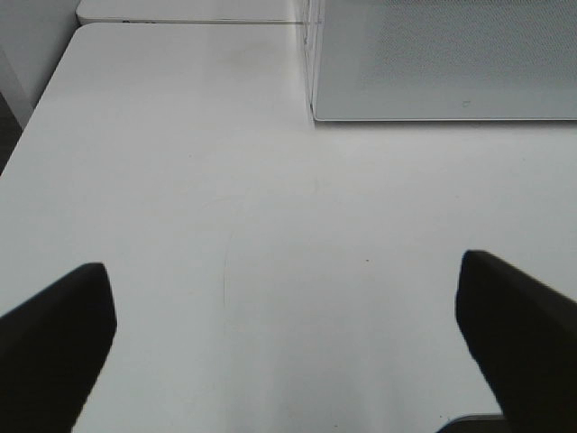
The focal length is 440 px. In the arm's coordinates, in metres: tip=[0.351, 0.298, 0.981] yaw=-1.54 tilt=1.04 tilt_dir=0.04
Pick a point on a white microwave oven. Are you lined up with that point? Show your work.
White microwave oven: at (442, 64)
Going straight down, the gripper lands: below the image
Offset right in the image ≈ 0.169 m
Offset up in the image ≈ 0.364 m
Image right, in the arm's axes = (cos(yaw), sin(yaw)) = (cos(-1.54), sin(-1.54)) = (0.031, -1.000)
Image up, in the arm's axes = (-sin(yaw), cos(yaw)) = (1.000, 0.031)
Move = offset right × image right + offset up × image up = 0.169 × (0.031, -1.000) + 0.364 × (1.000, 0.031) = (0.369, -0.158) m
Goal = tip + move = (0.351, 0.298) + (0.369, -0.158) = (0.720, 0.140) m
Distance to move = √(0.369² + (-0.158)²) = 0.401 m
Lined up (within 0.02 m)? 0.401 ≥ 0.02, so no
